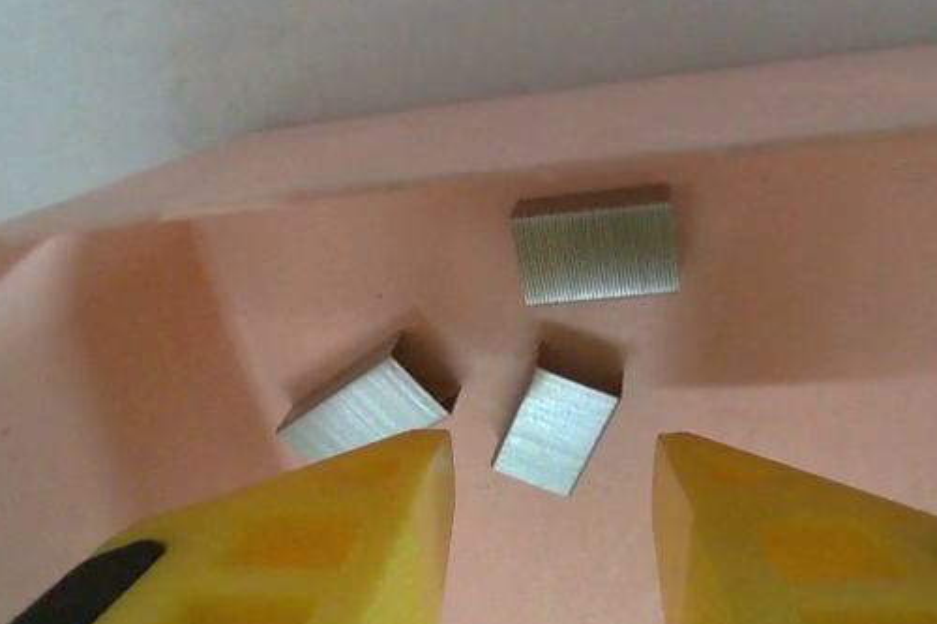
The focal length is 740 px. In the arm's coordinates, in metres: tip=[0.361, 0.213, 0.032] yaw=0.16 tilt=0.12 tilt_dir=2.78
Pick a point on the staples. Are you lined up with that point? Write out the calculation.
Staples: pixel (594, 246)
Spot straight below the gripper: (561, 413)
Offset right in the picture ≈ 0.003 m
Offset up in the picture ≈ 0.028 m
Picture right, in the arm's axes = (cos(yaw), sin(yaw)) = (cos(0.16), sin(0.16)) = (0.987, 0.159)
Picture up, in the arm's axes = (-sin(yaw), cos(yaw)) = (-0.159, 0.987)
Move = offset right · picture right + offset up · picture up = 0.003 · (0.987, 0.159) + 0.028 · (-0.159, 0.987) = (-0.001, 0.028) m
Target = tip + move = (0.361, 0.213) + (-0.001, 0.028) = (0.360, 0.241) m
Length of the move = √((-0.001)² + 0.028²) = 0.028 m
Lined up (within 0.02 m)? 0.028 ≥ 0.02, so no
